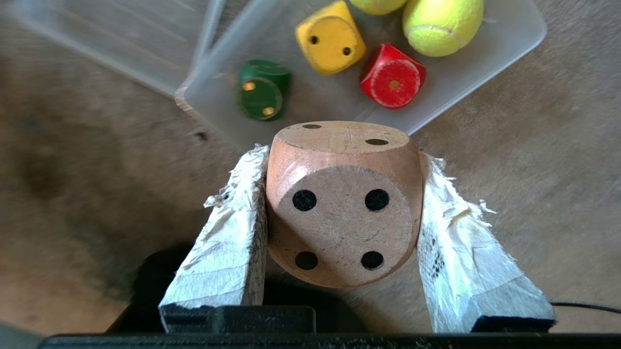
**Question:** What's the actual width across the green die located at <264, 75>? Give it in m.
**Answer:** 0.049 metres

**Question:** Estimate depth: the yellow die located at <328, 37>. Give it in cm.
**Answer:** 28.0 centimetres

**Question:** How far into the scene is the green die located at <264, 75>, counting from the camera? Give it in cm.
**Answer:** 30.7 centimetres

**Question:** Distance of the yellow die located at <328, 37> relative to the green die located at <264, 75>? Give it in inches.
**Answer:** 2.9 inches

